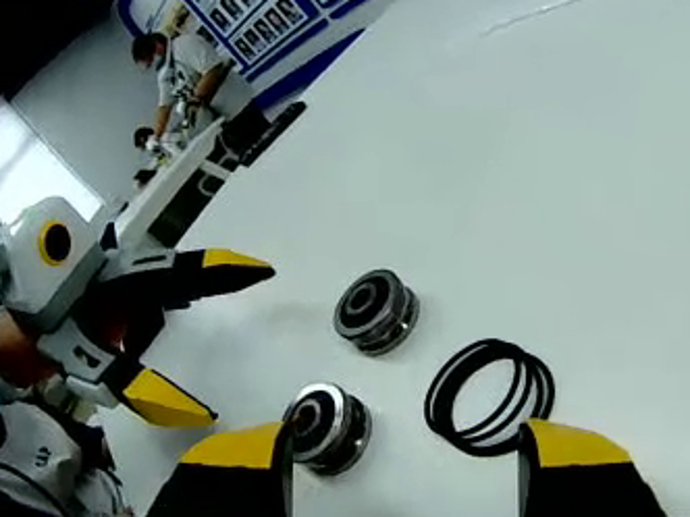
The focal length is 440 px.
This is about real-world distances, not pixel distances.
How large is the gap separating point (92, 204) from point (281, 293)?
4434mm

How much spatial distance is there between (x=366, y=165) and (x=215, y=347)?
20.5cm

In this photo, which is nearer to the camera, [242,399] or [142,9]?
[242,399]

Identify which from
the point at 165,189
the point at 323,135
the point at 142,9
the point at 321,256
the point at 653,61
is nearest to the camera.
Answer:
the point at 653,61

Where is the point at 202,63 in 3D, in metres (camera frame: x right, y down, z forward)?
(-0.831, -1.067, 2.209)

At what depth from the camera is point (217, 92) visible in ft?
7.557

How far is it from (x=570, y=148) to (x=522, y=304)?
0.332 ft

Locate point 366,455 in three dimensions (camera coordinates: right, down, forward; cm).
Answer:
(0.7, 8.5, 17.7)

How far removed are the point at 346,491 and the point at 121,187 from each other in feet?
15.120

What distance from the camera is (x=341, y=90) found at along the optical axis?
2.170 ft

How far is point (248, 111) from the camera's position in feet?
7.736

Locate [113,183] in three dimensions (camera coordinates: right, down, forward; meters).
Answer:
(-2.402, -0.704, 4.027)

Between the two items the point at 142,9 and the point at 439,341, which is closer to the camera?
the point at 439,341

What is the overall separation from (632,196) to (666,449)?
114mm

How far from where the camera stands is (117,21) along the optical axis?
3.907 meters

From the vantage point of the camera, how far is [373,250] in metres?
0.282

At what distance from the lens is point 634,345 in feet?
0.409

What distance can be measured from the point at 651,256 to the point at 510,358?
0.069 m

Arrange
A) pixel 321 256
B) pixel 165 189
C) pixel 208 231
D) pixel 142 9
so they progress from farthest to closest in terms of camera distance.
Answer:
pixel 142 9 → pixel 165 189 → pixel 208 231 → pixel 321 256

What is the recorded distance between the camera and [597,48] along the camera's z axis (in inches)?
10.06

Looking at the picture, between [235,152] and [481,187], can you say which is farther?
[235,152]

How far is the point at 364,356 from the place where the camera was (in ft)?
0.725

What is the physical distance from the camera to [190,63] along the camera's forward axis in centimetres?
219.7
